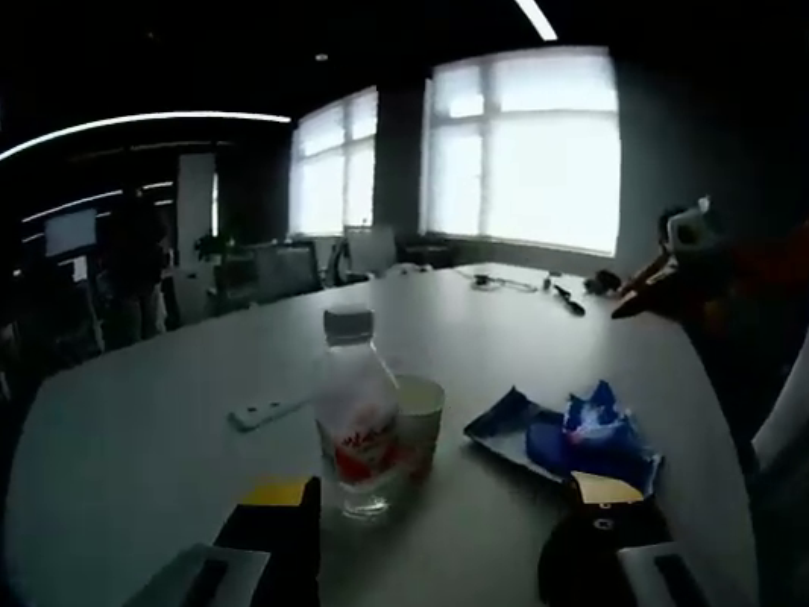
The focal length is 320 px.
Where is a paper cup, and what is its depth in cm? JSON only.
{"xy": [419, 395], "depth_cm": 30.1}
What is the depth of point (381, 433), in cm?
20.0
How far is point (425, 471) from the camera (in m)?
0.29
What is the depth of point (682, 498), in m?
0.23
